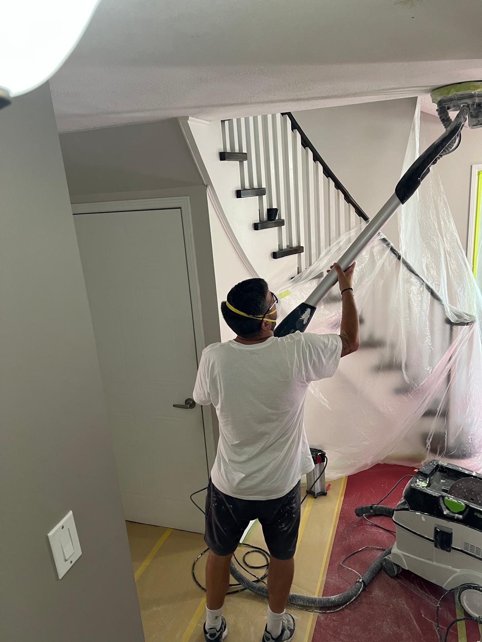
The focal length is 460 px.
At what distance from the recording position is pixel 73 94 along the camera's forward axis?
116 centimetres

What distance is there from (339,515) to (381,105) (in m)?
3.00

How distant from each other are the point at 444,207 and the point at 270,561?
6.68 ft

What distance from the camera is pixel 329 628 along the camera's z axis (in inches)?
78.5

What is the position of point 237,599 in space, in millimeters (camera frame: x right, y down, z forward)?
(-16, 1336, 2184)

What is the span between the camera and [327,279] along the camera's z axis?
5.84ft

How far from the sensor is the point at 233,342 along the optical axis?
1693 millimetres

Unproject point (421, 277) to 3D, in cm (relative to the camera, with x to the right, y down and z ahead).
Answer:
(108, -26, 273)

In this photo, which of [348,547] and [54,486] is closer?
[54,486]

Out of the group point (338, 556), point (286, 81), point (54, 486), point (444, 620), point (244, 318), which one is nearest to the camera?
point (54, 486)

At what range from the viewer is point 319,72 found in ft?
3.64

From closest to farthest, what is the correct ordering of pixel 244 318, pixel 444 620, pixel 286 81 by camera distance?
pixel 286 81 < pixel 244 318 < pixel 444 620

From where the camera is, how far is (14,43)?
453mm

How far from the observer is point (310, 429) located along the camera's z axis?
2939 mm

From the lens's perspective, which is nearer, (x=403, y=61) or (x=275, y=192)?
(x=403, y=61)

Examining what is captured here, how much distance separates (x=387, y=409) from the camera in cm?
289

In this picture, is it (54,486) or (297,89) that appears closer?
(54,486)

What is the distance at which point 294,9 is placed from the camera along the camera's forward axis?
666 mm

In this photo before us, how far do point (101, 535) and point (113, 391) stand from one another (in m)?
1.61

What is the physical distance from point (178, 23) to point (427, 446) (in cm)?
292

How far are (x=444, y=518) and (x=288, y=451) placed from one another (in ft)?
2.68

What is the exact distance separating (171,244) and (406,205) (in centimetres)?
135

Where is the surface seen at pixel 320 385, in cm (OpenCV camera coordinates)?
(51, 41, 289)
